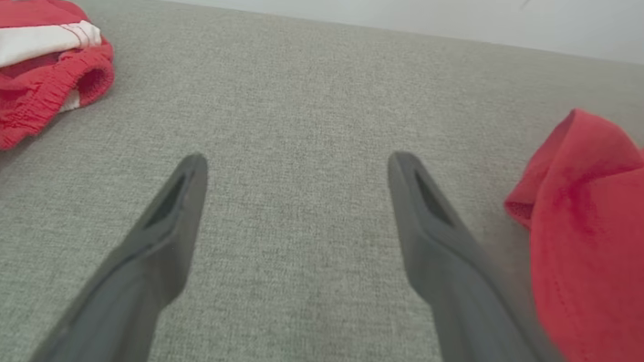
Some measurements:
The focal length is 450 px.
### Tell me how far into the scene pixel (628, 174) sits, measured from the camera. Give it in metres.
0.176 m

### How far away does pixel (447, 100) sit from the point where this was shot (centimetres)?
29.0 cm

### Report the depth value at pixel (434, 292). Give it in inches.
3.2 in

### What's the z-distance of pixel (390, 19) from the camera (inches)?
22.0 in

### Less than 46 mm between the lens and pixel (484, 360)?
no

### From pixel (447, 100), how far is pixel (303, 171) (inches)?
5.0 in

